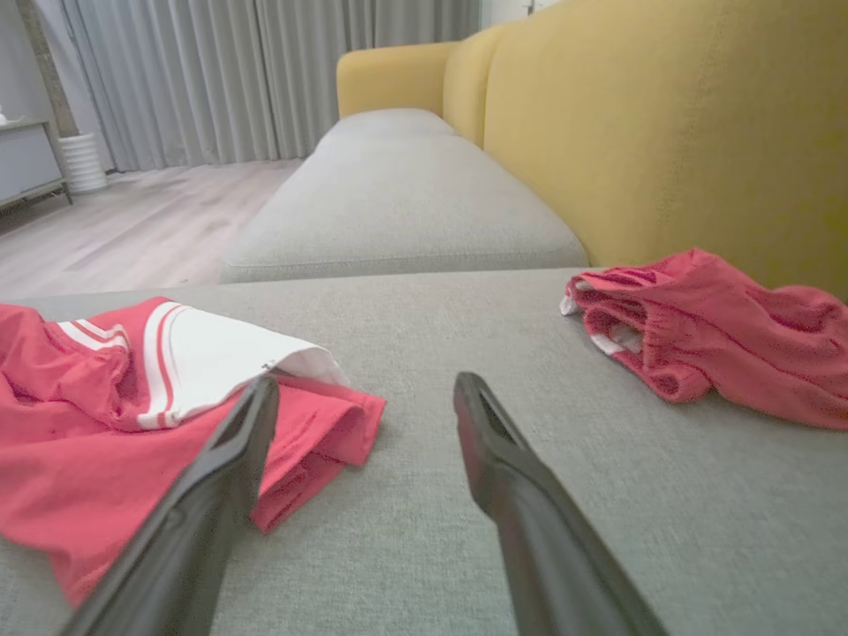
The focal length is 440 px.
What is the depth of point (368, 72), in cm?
245.6
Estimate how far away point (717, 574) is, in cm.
17.0
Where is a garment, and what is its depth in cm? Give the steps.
Location: (60, 414)
Edges: (20, 544), (162, 297)
Span in the image = √((162 − 20)² + (544 − 297)²) = 285 px
Physical span ≈ 15.8 cm
Distance from the camera = focal length × physical span ÷ span in the image = 440 × 15.8 ÷ 285 = 24.4 cm
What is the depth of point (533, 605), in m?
0.063
